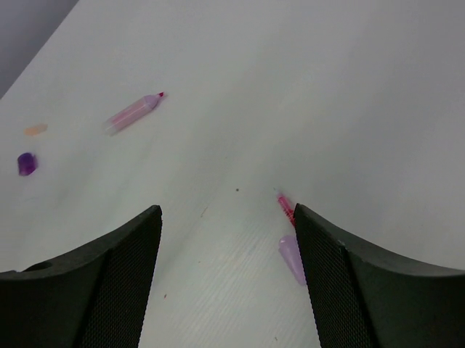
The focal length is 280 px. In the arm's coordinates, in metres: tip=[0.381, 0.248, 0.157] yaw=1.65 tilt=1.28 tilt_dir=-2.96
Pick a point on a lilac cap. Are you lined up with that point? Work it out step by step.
Lilac cap: pixel (289, 250)
Going straight down, the gripper lands at: (277, 249)
Offset right in the image ~ 0.013 m
Offset up in the image ~ -0.003 m
Image right, in the arm's axes = (cos(yaw), sin(yaw)) = (cos(1.65), sin(1.65)) = (-0.079, 0.997)
Image up, in the arm's axes = (-sin(yaw), cos(yaw)) = (-0.997, -0.079)
Move = offset right * image right + offset up * image up = 0.013 * (-0.079, 0.997) + (-0.003) * (-0.997, -0.079) = (0.002, 0.013) m
Target = tip + move = (0.381, 0.248) + (0.002, 0.013) = (0.383, 0.261) m
Length of the move = sqrt(0.002**2 + 0.013**2) = 0.013 m
Lined up (within 0.02 m)? 0.013 < 0.02, so yes
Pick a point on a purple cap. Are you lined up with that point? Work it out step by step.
Purple cap: pixel (26, 161)
Going straight down, the gripper lands at: (277, 249)
Offset right in the image ~ -0.387 m
Offset up in the image ~ 0.155 m
Image right, in the arm's axes = (cos(yaw), sin(yaw)) = (cos(1.65), sin(1.65)) = (-0.079, 0.997)
Image up, in the arm's axes = (-sin(yaw), cos(yaw)) = (-0.997, -0.079)
Move = offset right * image right + offset up * image up = -0.387 * (-0.079, 0.997) + 0.155 * (-0.997, -0.079) = (-0.124, -0.398) m
Target = tip + move = (0.381, 0.248) + (-0.124, -0.398) = (0.257, -0.150) m
Length of the move = sqrt((-0.124)**2 + (-0.398)**2) = 0.417 m
Lined up (within 0.02 m)? 0.417 >= 0.02, so no
